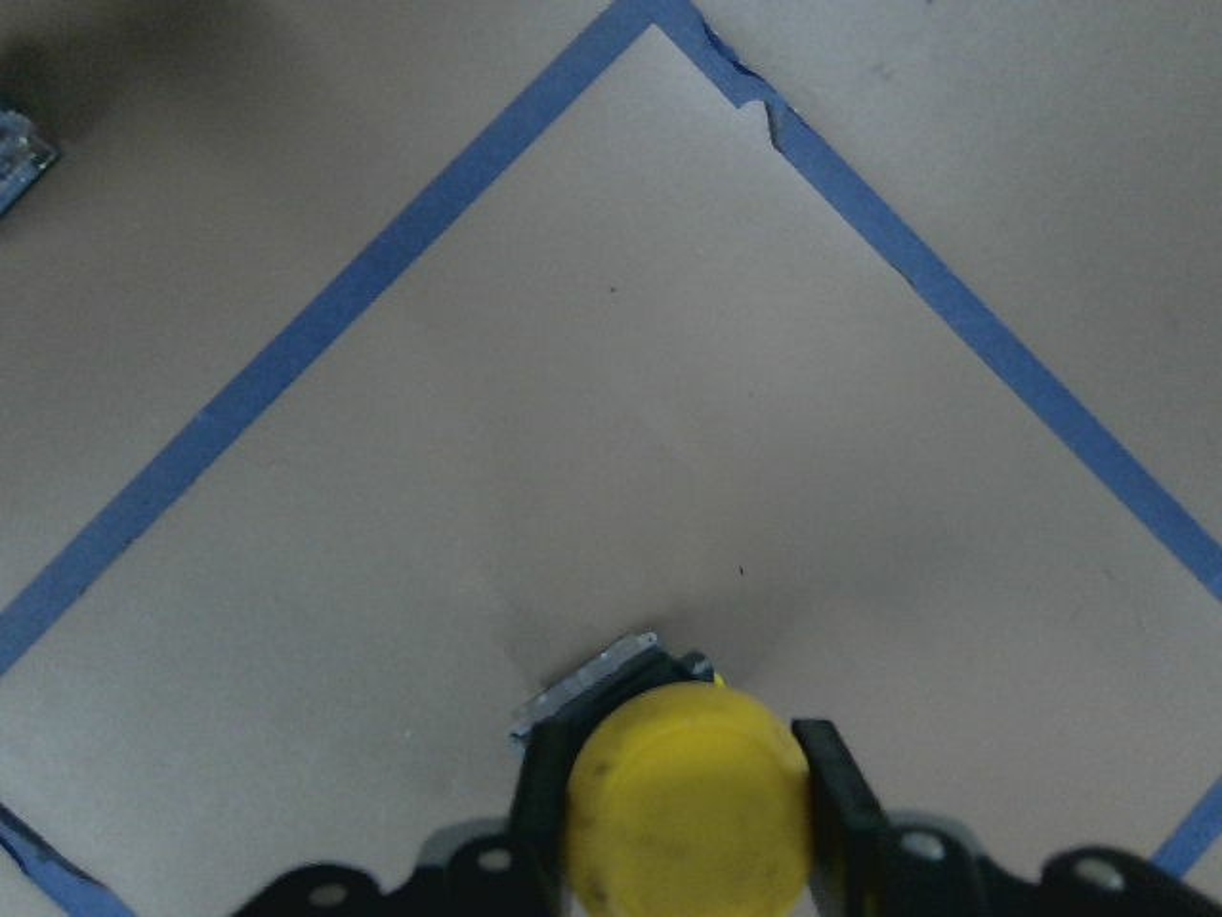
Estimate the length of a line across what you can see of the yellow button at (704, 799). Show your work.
Physical size ≈ 3.6 cm
Endpoints: (569, 799), (808, 799)
Apparent size = 808 - 569 = 239 px
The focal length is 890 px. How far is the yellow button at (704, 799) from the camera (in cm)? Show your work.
Distance from the camera = focal length * physical size / apparent size = 890 * 3.6 / 239 = 13.4 cm
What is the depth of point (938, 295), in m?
0.217
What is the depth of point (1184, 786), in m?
0.219
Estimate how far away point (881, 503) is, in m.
0.215
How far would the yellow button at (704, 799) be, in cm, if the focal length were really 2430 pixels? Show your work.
Distance from the camera = focal length * physical size / apparent size = 2430 * 3.6 / 239 = 36.6 cm
